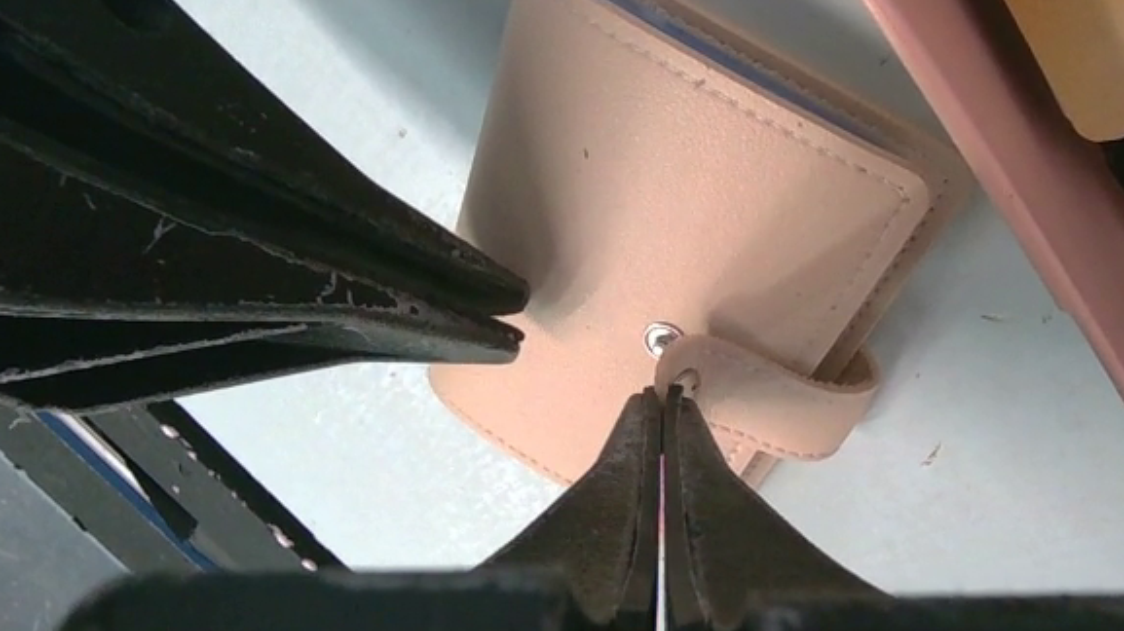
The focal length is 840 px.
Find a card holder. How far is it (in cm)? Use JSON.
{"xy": [713, 207], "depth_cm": 13.5}
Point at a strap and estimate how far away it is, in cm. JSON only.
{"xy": [782, 411], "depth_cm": 14.9}
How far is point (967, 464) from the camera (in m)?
0.161
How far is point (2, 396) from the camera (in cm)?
12.5
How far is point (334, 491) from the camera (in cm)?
26.4
